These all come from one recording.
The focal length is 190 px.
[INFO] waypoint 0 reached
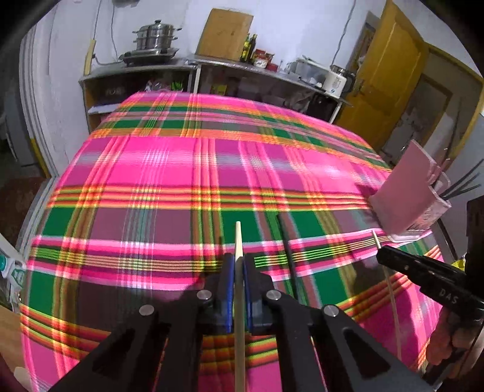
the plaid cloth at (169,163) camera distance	20.7 centimeters
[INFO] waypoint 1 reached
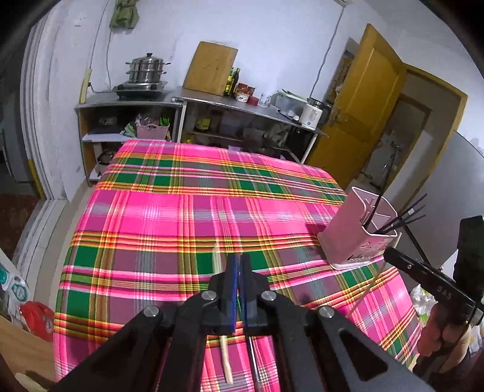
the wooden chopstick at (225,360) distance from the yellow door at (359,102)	191.0 centimeters
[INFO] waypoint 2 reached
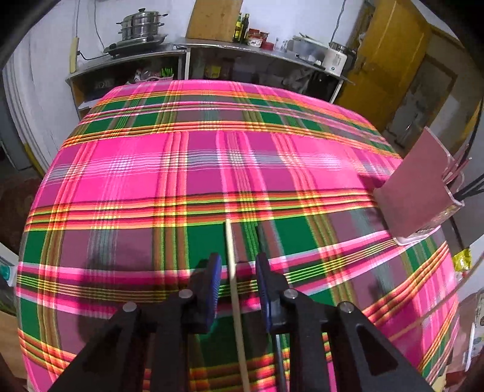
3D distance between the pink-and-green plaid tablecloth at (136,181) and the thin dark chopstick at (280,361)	20.7 centimeters
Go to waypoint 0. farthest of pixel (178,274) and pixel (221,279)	pixel (178,274)
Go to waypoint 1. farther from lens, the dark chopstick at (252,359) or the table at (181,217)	the table
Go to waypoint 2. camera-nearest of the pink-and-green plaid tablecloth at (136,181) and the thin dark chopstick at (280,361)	the thin dark chopstick
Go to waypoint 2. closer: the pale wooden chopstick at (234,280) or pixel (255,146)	the pale wooden chopstick at (234,280)
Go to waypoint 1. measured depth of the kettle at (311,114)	117.8 centimeters
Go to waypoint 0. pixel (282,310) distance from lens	6.8 centimeters
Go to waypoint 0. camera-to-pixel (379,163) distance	43.3 centimeters
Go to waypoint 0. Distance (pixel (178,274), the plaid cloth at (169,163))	13.5 centimeters
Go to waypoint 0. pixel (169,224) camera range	15.9 centimeters
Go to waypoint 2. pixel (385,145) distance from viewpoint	37.3 centimeters
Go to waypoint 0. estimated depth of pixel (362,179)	31.4 centimeters
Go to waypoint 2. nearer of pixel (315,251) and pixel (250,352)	pixel (250,352)
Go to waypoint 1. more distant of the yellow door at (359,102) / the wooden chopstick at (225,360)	the yellow door
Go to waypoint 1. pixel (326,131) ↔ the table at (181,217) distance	153.4 centimeters
